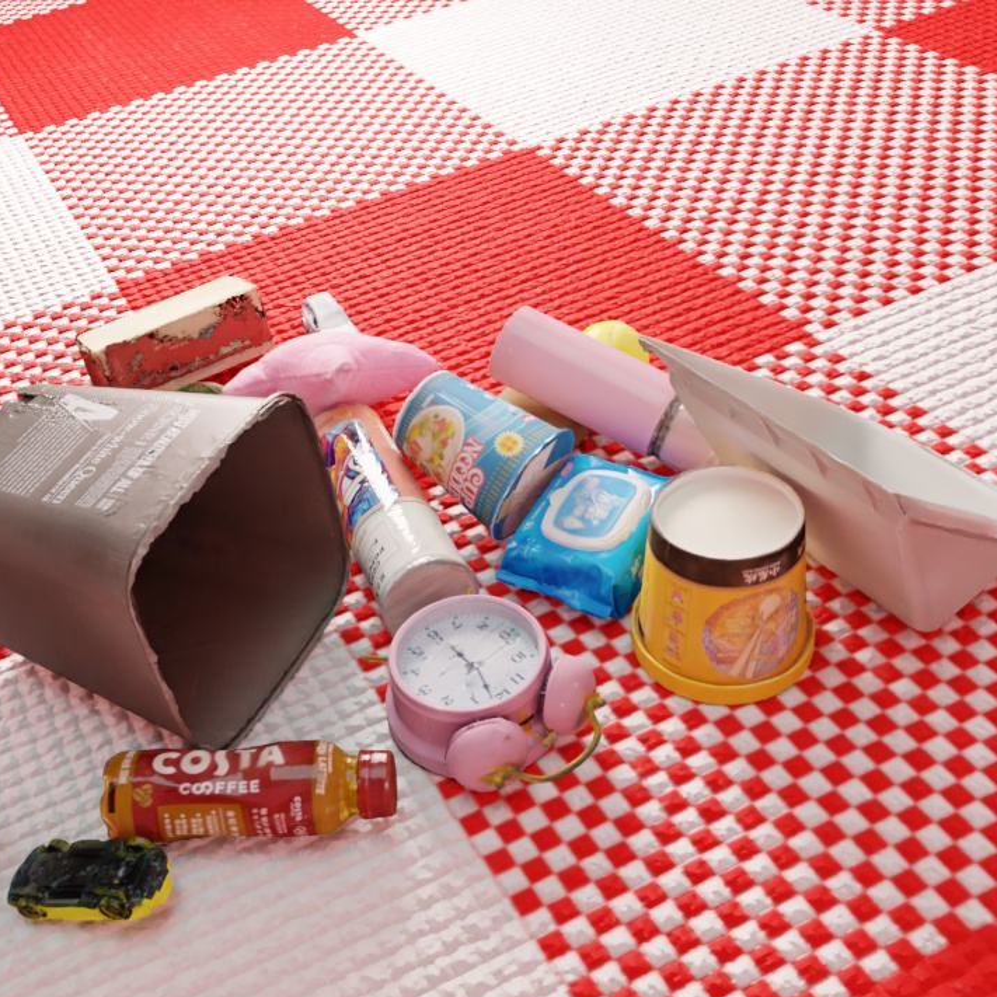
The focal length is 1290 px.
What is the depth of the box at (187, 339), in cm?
117.9
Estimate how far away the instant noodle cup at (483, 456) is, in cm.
95.8
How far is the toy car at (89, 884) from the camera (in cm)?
76.1
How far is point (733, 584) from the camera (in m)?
0.77
